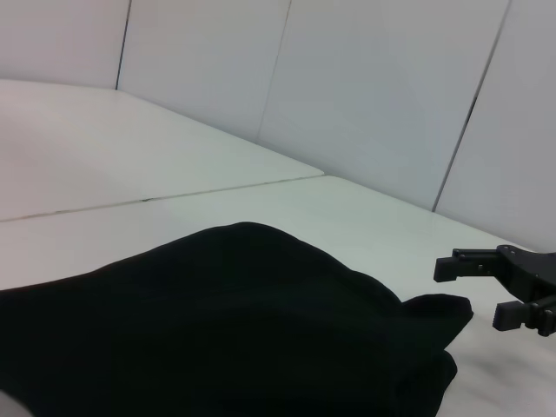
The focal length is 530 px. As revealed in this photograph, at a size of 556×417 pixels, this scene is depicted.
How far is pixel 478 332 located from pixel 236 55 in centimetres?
72.1

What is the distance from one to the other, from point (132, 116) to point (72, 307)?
0.694 meters

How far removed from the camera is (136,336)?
1.029 feet

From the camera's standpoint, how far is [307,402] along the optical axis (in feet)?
1.021

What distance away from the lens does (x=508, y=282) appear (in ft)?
1.389

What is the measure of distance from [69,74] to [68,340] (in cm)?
89.9

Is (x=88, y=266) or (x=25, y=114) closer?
(x=88, y=266)

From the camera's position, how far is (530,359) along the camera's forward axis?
0.450 metres

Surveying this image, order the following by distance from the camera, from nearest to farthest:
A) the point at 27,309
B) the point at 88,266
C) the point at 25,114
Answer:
the point at 27,309
the point at 88,266
the point at 25,114

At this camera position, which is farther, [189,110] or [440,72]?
[189,110]

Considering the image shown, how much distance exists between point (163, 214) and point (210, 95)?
55.5 cm

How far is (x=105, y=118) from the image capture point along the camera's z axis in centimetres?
89.7

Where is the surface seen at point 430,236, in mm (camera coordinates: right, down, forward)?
(217, 35, 729)

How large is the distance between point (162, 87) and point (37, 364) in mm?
902

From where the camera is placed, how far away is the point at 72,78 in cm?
108.4

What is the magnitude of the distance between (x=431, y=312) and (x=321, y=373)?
0.161 metres

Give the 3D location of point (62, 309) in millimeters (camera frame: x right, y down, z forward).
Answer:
(-126, 59, 321)

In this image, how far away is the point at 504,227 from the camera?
0.837 metres

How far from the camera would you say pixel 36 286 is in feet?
1.116

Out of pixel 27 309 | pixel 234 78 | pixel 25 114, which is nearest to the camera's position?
pixel 27 309

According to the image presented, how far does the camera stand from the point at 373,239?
0.656 m

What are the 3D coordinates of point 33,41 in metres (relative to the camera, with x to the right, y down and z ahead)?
(-0.445, -0.318, 0.997)

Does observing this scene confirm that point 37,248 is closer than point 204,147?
Yes
